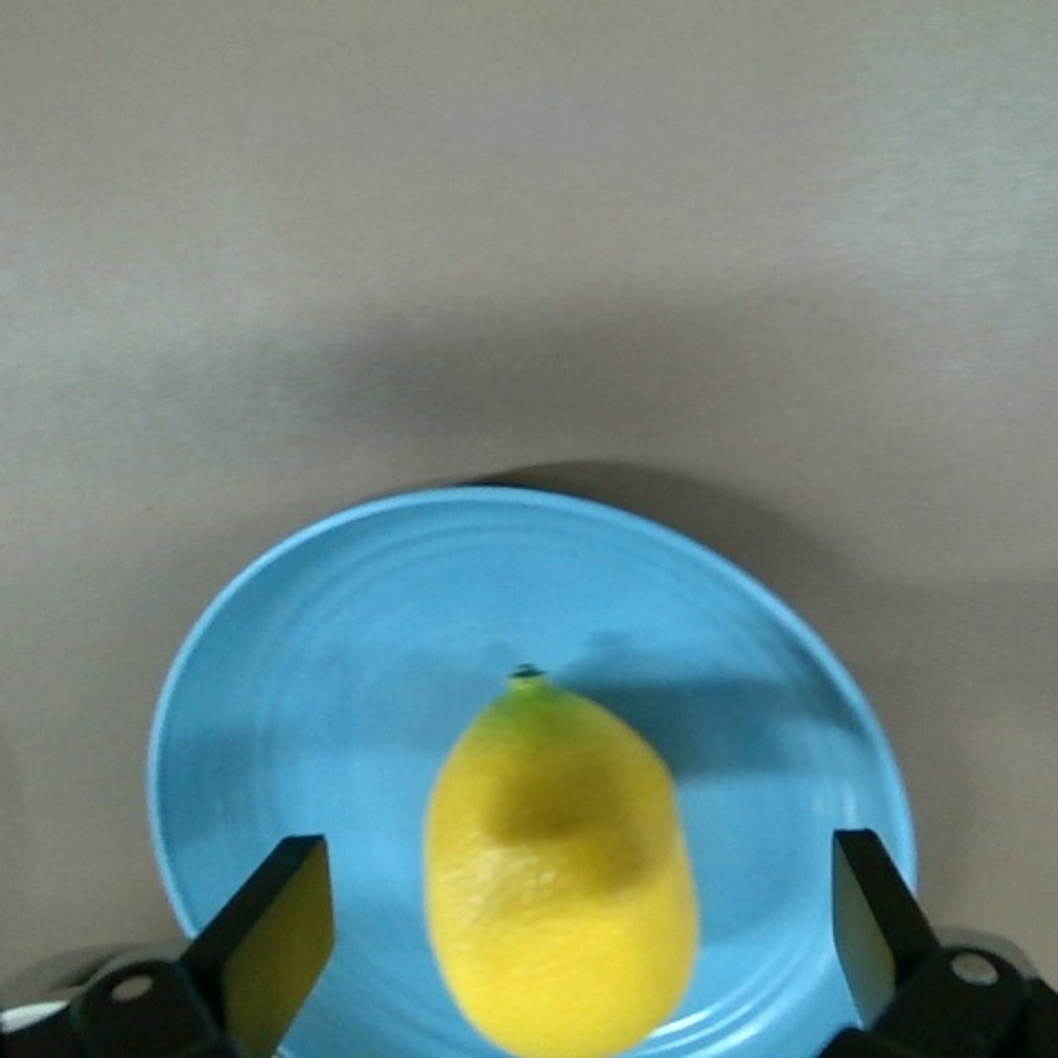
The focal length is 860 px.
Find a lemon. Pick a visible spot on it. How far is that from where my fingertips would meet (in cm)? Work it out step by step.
Where the fingertips would meet: pixel (583, 843), depth ≈ 16.4 cm
Lemon: pixel (558, 880), depth ≈ 17.2 cm
Ahead = object depth - fingertip depth = 17.2 - 16.4 = 0.8 cm
Right of the fingertips ≈ -0.6 cm
Down from the fingertips ≈ 1.1 cm
Distance = √(ahead² + right² + down²) = √(0.8² + (-0.6)² + 1.1²) = 1.5 cm
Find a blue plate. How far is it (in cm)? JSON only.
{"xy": [322, 688], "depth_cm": 23.0}
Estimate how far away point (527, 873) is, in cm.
17.2
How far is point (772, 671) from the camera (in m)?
0.208
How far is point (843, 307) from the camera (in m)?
0.195
